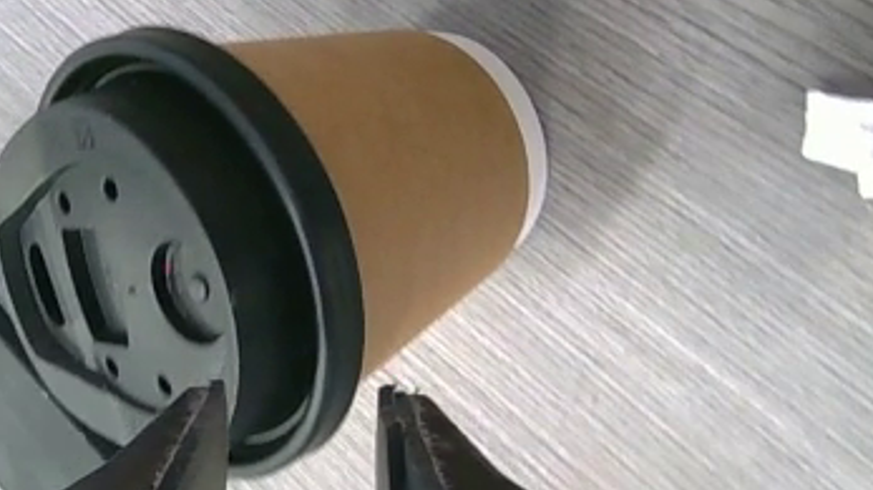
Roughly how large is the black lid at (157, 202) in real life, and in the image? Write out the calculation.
Real size ≈ 8.2 cm
Edge pixels: (103, 40), (247, 472)
Apparent size = √((247 - 103)² + (472 - 40)²) = 455 px
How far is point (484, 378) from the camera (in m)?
0.268
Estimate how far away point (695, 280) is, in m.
0.214
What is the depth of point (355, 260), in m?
0.164
